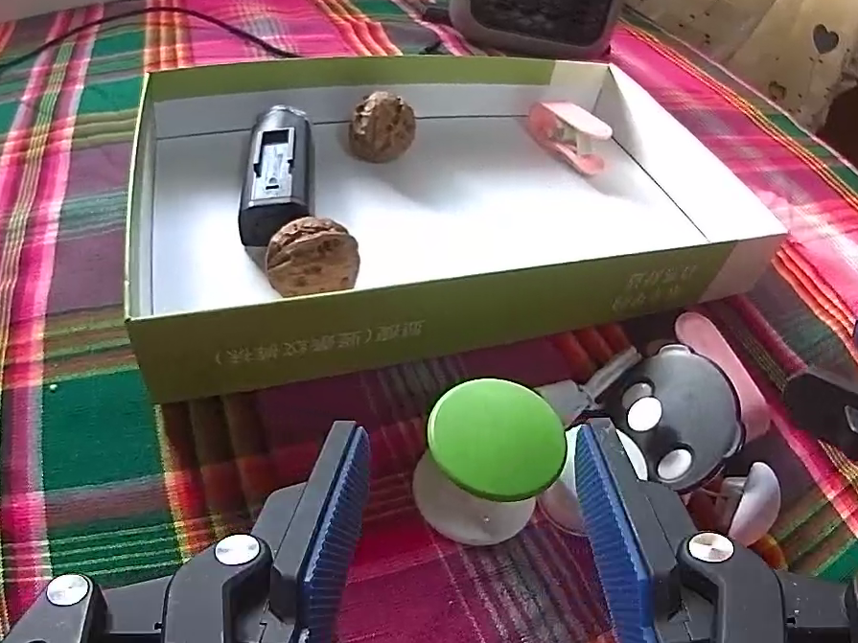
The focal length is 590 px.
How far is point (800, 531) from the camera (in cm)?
15.9
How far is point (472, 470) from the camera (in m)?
0.126
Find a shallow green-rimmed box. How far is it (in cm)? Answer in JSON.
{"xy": [483, 244], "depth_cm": 22.6}
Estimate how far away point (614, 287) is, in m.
0.192
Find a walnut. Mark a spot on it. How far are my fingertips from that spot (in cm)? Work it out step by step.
Where the fingertips would meet: pixel (468, 438), depth ~ 13.1 cm
Walnut: pixel (308, 258), depth ~ 17.2 cm
Forward = object depth - fingertip depth = 17.2 - 13.1 = 4.1 cm
Right of the fingertips ~ -4.8 cm
Down from the fingertips ~ -4.3 cm
Straight-line distance = sqrt(forward**2 + right**2 + down**2) = sqrt(4.1**2 + (-4.8)**2 + (-4.3)**2) = 7.6 cm
